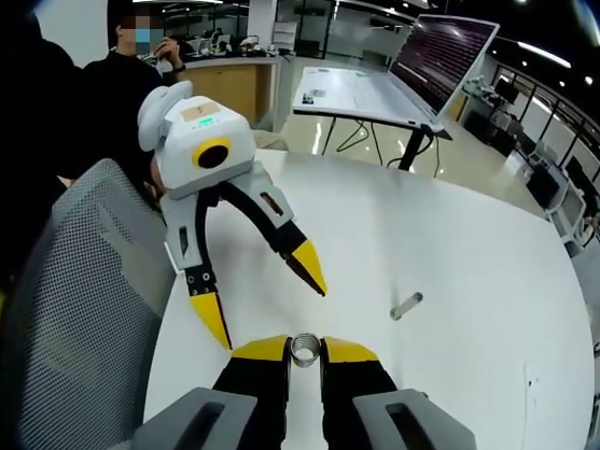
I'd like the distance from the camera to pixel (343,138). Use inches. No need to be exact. approx. 88 inches
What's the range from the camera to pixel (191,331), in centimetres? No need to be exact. approx. 22 centimetres
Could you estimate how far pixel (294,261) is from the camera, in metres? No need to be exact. approx. 0.19 metres
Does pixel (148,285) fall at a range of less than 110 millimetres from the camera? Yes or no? no
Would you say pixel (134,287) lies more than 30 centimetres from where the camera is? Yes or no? no
